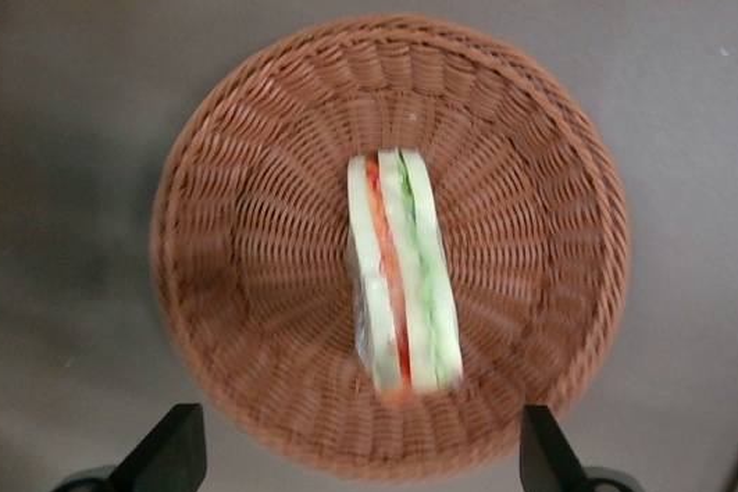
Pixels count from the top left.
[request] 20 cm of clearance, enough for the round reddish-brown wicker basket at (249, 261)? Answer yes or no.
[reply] no
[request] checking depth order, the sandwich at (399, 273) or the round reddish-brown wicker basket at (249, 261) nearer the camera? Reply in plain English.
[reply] The sandwich.
